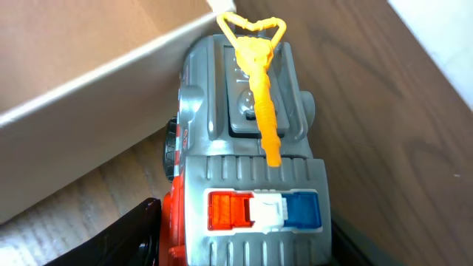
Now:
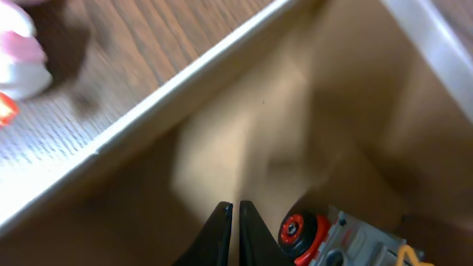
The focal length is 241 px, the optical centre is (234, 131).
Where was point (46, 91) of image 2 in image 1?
out of view
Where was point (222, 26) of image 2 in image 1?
out of view
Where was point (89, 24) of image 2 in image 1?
out of view
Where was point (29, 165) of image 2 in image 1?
out of view
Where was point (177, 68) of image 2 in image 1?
out of view
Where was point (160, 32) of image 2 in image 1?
out of view
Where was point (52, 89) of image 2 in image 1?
out of view
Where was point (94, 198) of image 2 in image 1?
out of view
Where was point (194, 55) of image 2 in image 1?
out of view
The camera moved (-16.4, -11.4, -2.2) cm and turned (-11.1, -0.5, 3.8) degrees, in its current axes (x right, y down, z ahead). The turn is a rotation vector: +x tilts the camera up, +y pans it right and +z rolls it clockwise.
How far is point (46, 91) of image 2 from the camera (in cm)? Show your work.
Same point in image 1: out of view, so can't triangulate
Depth ≈ 15.5 cm
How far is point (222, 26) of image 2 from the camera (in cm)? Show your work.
Same point in image 1: out of view, so can't triangulate
Depth ≈ 17.8 cm
